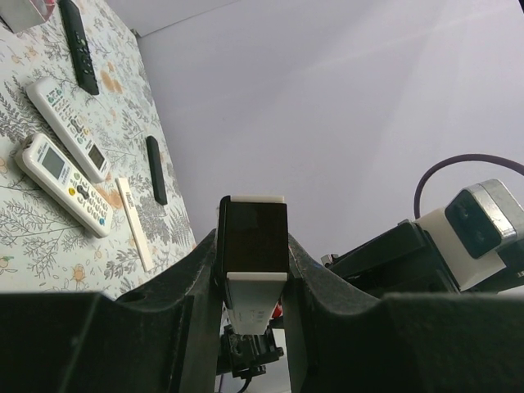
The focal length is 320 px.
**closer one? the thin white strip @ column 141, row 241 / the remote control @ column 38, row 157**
remote control

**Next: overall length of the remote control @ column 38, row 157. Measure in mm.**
130

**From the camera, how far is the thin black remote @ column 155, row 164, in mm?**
662

